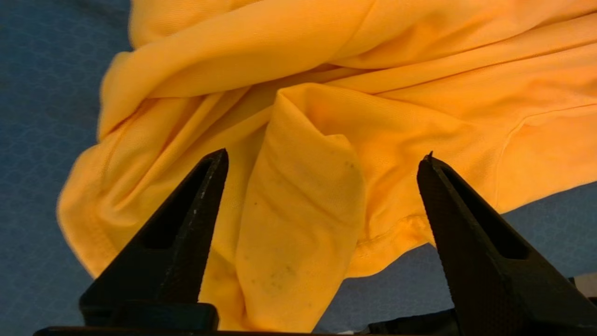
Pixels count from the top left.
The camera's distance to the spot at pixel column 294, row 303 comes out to 5.3 inches.
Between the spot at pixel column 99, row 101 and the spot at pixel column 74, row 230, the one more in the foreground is the spot at pixel column 74, row 230.
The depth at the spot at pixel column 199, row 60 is 4.1 inches.
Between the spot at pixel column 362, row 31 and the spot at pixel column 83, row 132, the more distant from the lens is the spot at pixel column 83, row 132.
